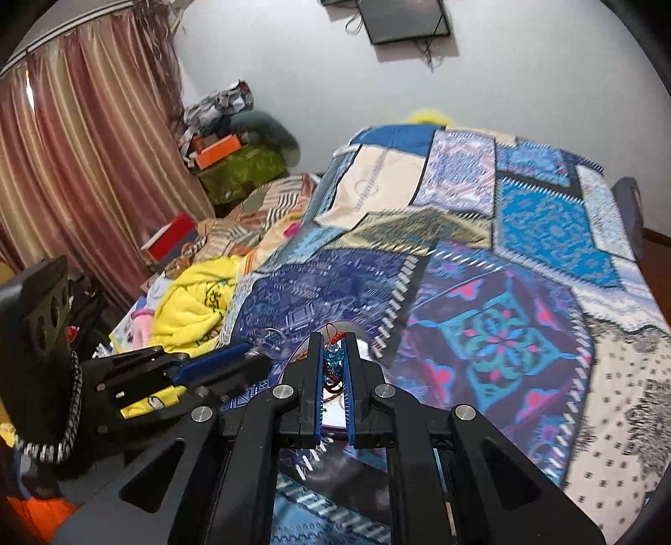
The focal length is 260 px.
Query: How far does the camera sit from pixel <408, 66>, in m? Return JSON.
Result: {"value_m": 0.924}
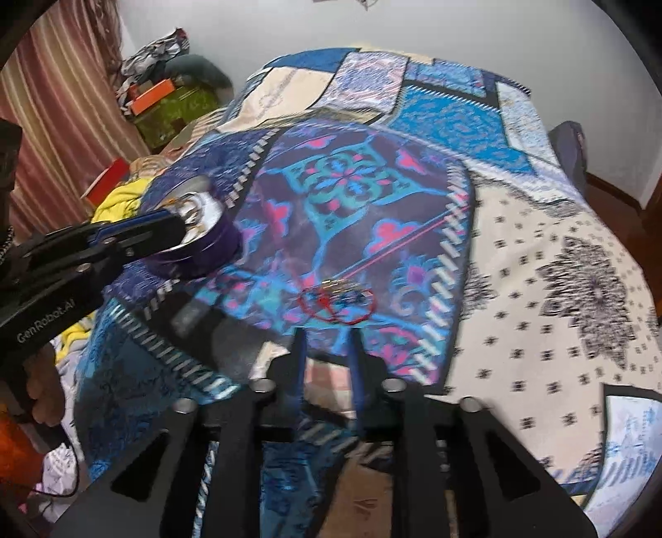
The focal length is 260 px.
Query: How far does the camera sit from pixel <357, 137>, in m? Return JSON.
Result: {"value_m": 0.235}
